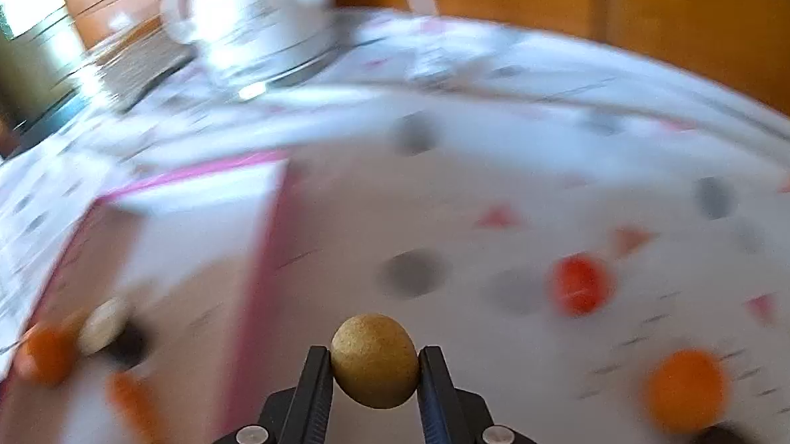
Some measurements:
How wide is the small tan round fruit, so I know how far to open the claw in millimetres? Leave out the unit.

23

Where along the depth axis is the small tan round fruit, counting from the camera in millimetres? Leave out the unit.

100

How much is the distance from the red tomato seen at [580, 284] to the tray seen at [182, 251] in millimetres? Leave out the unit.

246

